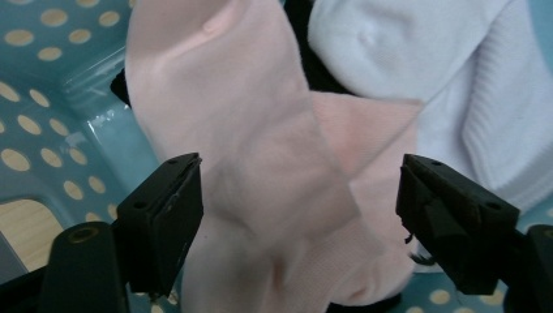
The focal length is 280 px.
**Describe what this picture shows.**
A black gripper is held over soft pale pink, white and black fabric items that look like socks, lying in a blue basket with round holes.

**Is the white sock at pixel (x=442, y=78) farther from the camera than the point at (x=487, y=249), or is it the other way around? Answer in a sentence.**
Between the white sock at pixel (x=442, y=78) and the point at (x=487, y=249), the more distant from the lens is the white sock at pixel (x=442, y=78).

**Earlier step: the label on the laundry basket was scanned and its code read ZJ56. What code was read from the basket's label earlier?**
ZJ56

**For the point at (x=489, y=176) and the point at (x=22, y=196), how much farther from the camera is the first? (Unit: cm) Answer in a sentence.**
Along the optical axis, the point at (x=489, y=176) is offset behind the point at (x=22, y=196) by 5.9 centimeters.

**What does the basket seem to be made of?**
It looks like plastic.

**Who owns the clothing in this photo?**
The photo can't tell that.

